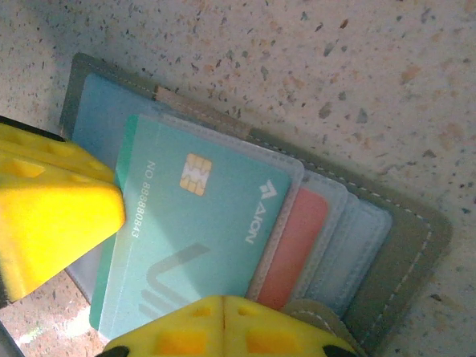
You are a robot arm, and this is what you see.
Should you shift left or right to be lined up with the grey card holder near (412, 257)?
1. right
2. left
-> 1. right
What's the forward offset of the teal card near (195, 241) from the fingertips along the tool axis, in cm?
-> 1.1 cm.
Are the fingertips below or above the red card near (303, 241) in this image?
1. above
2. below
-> 2. below
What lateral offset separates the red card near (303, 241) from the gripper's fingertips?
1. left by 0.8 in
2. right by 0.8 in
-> 2. right by 0.8 in
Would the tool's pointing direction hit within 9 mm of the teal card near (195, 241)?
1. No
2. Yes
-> 1. No
